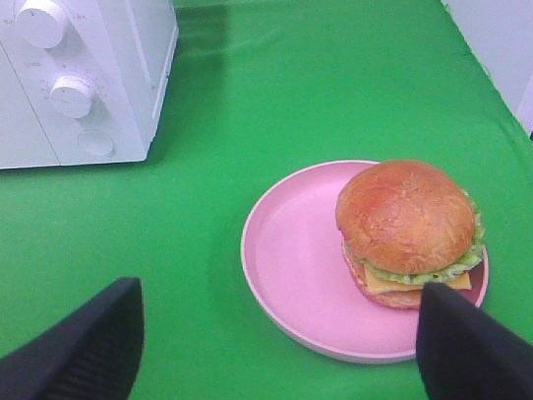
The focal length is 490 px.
- Would the round button at <41, 22> sit on the right once the photo is rotated through 180 degrees?
= yes
- Where would you grab the round button at <41, 22>, its right or left side, to pull it out toward the nearest side edge of the image?
= left
